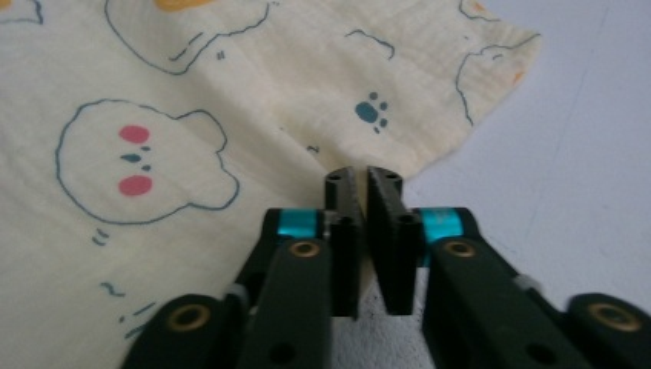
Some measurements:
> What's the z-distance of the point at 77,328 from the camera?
0.076 meters
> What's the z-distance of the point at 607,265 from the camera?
0.121 meters
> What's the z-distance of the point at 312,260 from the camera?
0.066 meters
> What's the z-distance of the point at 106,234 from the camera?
0.088 meters
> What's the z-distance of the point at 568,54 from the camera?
0.182 meters
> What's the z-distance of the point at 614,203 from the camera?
0.136 meters
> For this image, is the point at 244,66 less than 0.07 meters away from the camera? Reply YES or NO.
NO
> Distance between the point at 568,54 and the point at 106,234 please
0.231 meters
